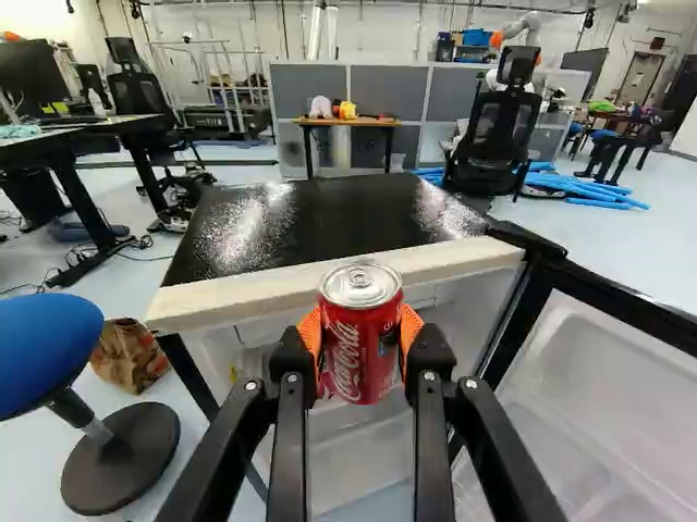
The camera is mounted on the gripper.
[INFO] farther from lens, the point at (572, 163) or the red can @ (361, 349): The point at (572, 163).
[INFO] range to the point at (283, 71): 264.4 centimetres.
[INFO] closer one (the point at (247, 294), the point at (383, 427)): The point at (247, 294).
[INFO] range to the point at (170, 126): 233.5 centimetres.
[INFO] the point at (505, 303) distance from lens: 39.0 centimetres.
[INFO] line length the red can @ (361, 349) to the point at (170, 126): 310.2 centimetres.
[INFO] estimated depth of the point at (463, 226): 39.2 centimetres.
